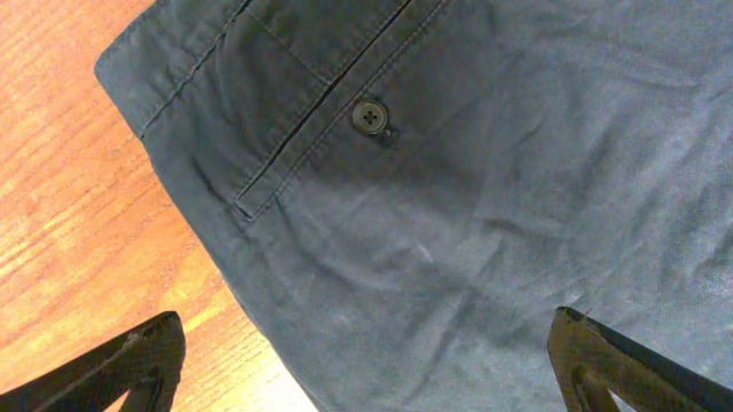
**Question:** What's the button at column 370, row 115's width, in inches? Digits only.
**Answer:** 0.6

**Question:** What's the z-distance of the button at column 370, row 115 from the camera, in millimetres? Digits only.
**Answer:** 164

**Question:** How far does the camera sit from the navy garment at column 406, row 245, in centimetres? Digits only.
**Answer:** 16.6

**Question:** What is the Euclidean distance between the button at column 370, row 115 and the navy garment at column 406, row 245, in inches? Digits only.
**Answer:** 2.4

